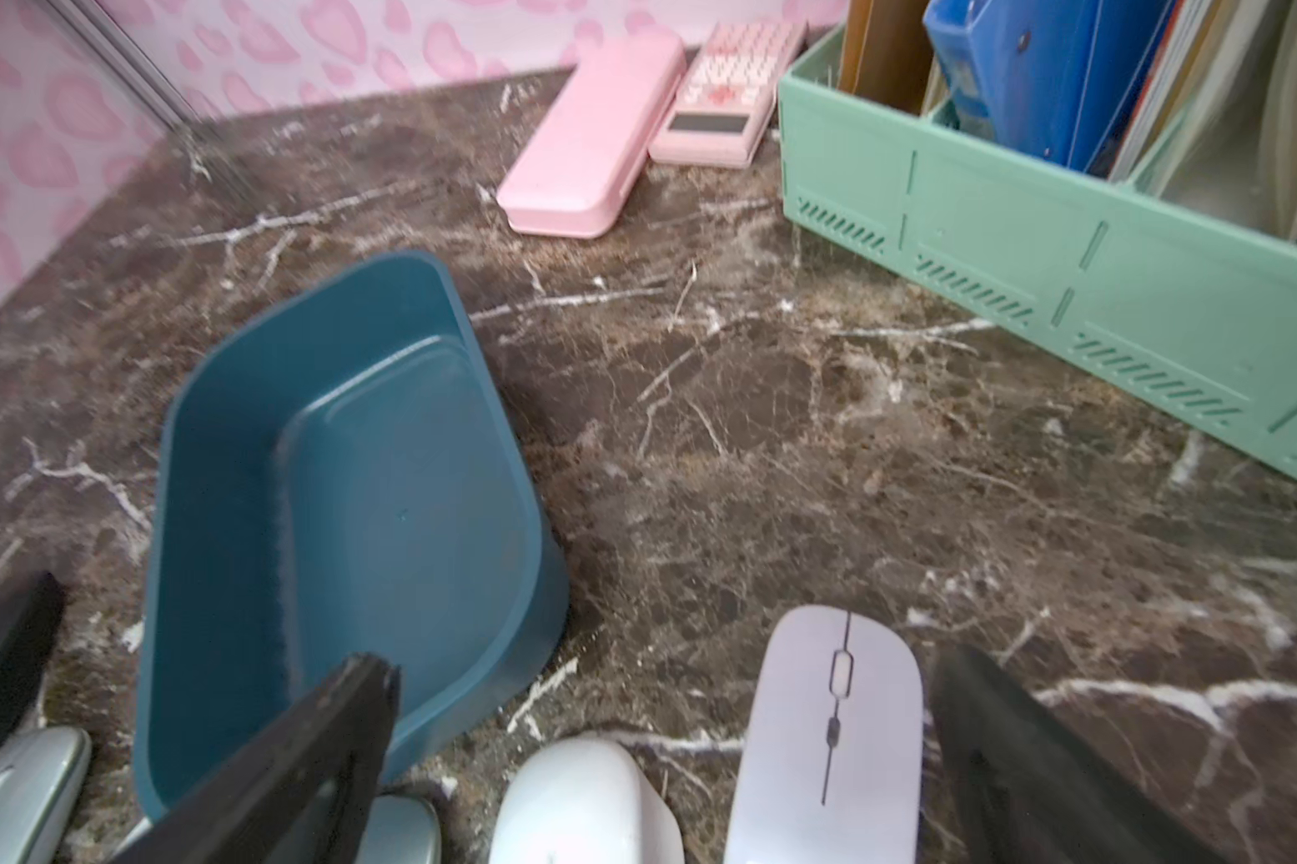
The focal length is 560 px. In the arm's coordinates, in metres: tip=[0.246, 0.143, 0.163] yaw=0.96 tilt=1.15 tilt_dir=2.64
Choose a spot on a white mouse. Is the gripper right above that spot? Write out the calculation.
White mouse: at (831, 765)
Going straight down, the gripper lands at: (750, 769)
Gap right in the image ≈ 0.029 m
Gap up in the image ≈ 0.001 m
Image right, in the arm's axes = (cos(yaw), sin(yaw)) = (cos(0.96), sin(0.96)) = (0.574, 0.819)
Image up, in the arm's axes = (-sin(yaw), cos(yaw)) = (-0.819, 0.574)
Move = gap right × image right + gap up × image up = 0.029 × (0.574, 0.819) + 0.001 × (-0.819, 0.574) = (0.016, 0.024) m
Goal = tip + move = (0.246, 0.143) + (0.016, 0.024) = (0.262, 0.167) m
Length of the move = √(0.016² + 0.024²) = 0.029 m
Lined up (within 0.02 m)? 0.029 ≥ 0.02, so no
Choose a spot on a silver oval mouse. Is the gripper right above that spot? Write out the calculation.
Silver oval mouse: at (7, 816)
Going straight down, the gripper lands at: (750, 769)
Gap right in the image ≈ -0.328 m
Gap up in the image ≈ -0.013 m
Image right, in the arm's axes = (cos(yaw), sin(yaw)) = (cos(0.96), sin(0.96)) = (0.574, 0.819)
Image up, in the arm's axes = (-sin(yaw), cos(yaw)) = (-0.819, 0.574)
Move = gap right × image right + gap up × image up = -0.328 × (0.574, 0.819) + (-0.013) × (-0.819, 0.574) = (-0.178, -0.276) m
Goal = tip + move = (0.246, 0.143) + (-0.178, -0.276) = (0.068, -0.133) m
Length of the move = √((-0.178)² + (-0.276)²) = 0.328 m
Lined up (within 0.02 m)? 0.328 ≥ 0.02, so no
